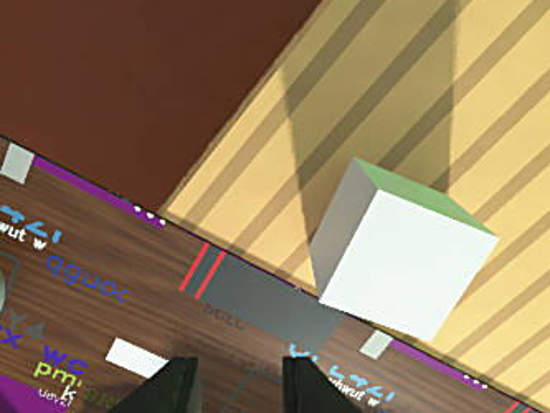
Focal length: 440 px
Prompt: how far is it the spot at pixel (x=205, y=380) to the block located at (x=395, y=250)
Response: Roughly 117 mm in a straight line.

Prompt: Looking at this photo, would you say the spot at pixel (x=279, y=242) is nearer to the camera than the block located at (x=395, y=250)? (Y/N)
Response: N

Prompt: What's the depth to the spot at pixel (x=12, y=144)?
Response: About 162 mm from the camera.

